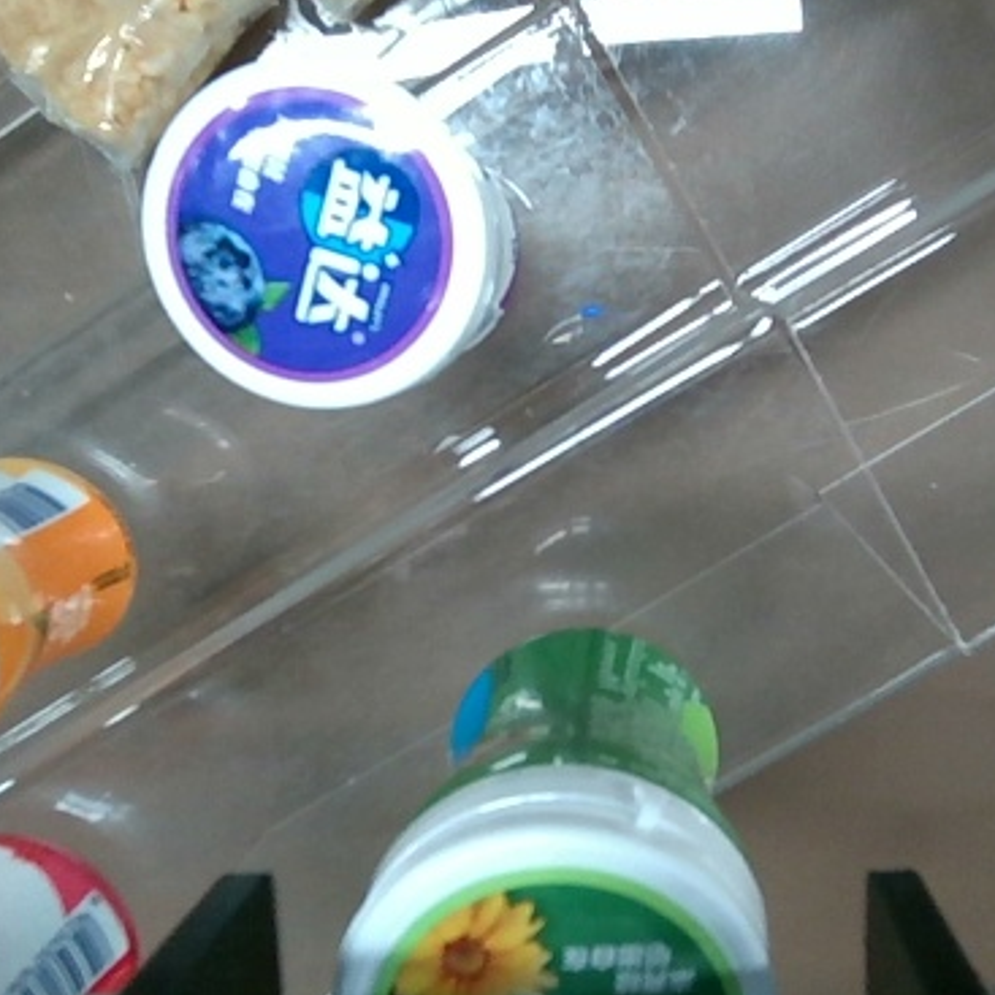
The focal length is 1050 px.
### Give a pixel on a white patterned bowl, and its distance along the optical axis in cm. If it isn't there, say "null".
null

